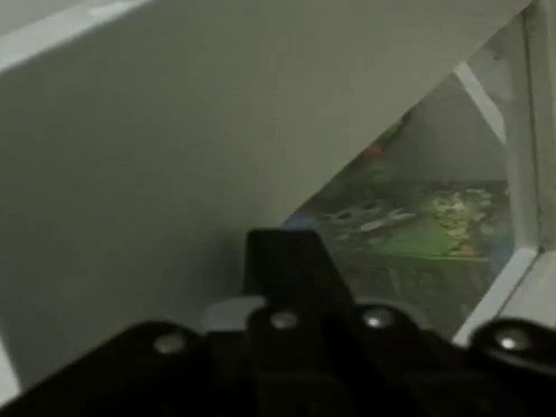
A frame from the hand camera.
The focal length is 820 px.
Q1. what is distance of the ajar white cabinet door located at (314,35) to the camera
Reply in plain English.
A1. From the lens, the ajar white cabinet door located at (314,35) is about 0.189 m away.

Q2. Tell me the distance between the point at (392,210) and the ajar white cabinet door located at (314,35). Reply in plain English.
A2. Between the point at (392,210) and the ajar white cabinet door located at (314,35), the distance is 0.538 m.

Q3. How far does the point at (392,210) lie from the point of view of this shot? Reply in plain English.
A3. The point at (392,210) sits 0.719 m from the camera.

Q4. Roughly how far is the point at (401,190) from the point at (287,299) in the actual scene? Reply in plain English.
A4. The distance separating the point at (401,190) and the point at (287,299) is roughly 0.613 m.

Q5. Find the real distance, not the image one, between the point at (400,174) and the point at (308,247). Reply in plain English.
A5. The vector from the point at (400,174) to the point at (308,247) has a length of 0.601 m.

